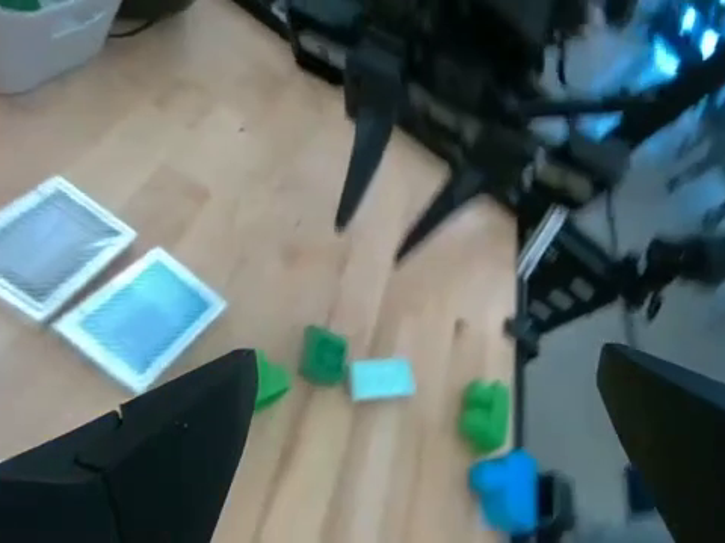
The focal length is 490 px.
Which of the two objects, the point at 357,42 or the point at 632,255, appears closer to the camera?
the point at 357,42

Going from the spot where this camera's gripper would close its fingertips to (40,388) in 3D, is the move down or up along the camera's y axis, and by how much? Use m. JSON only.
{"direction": "down", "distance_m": 0.049}

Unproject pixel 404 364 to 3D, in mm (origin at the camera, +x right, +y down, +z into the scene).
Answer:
(38, 85, 445)

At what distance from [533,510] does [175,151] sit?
446 millimetres

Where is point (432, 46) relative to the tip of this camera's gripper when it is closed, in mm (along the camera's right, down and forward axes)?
(19, -125, 118)

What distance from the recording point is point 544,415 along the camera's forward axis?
1.872 metres

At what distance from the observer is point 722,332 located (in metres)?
3.429

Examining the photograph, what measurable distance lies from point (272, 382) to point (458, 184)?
19.8cm

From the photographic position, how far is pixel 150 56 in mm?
476

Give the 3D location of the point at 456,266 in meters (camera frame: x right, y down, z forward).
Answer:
(0.114, -0.006, 0.587)

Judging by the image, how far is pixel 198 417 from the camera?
3.20 inches

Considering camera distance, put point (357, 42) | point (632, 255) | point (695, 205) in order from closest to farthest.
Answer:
point (357, 42) < point (632, 255) < point (695, 205)

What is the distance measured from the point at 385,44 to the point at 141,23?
36.0cm

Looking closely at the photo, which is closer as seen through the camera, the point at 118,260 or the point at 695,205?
the point at 118,260

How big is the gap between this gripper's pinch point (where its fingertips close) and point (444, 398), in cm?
38.1

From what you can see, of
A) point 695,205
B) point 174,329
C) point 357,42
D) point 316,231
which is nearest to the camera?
point 357,42

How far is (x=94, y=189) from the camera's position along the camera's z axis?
1.233 ft

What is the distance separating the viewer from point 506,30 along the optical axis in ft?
0.670

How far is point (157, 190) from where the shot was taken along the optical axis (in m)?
0.407

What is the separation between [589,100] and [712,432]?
2.031ft

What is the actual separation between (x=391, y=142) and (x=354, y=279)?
0.793 feet

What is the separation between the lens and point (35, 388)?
0.291 metres

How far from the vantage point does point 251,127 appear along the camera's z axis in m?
0.506

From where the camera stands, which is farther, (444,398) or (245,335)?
(444,398)

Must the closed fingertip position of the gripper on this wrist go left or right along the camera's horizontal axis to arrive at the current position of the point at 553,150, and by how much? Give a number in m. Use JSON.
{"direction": "right", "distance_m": 0.079}

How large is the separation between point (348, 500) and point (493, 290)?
1.095ft

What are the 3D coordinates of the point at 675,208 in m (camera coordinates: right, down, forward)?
(2.731, -0.546, 4.144)
